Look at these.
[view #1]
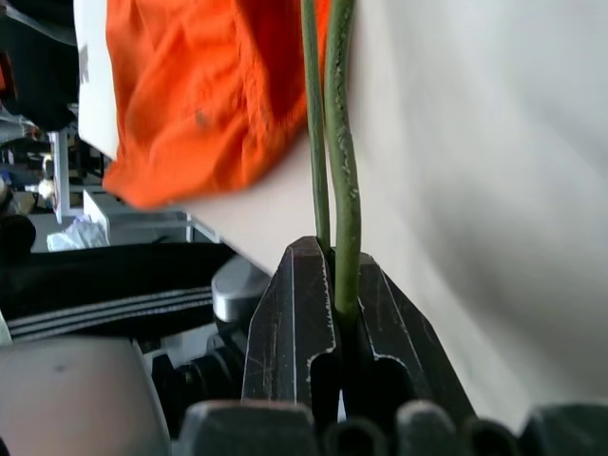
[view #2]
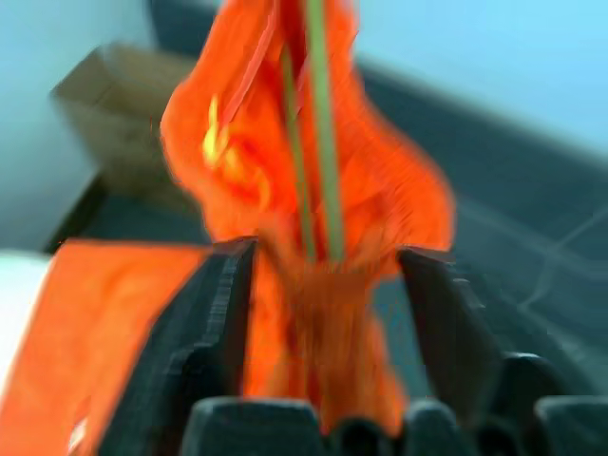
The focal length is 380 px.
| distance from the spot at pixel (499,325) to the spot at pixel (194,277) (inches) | 2 |
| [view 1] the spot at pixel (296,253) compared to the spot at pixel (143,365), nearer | spot at pixel (296,253) |
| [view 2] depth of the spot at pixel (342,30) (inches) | 5 |
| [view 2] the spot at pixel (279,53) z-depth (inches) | 6 |
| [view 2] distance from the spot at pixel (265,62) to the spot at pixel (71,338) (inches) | 10 |
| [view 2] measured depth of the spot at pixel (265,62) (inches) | 6 |
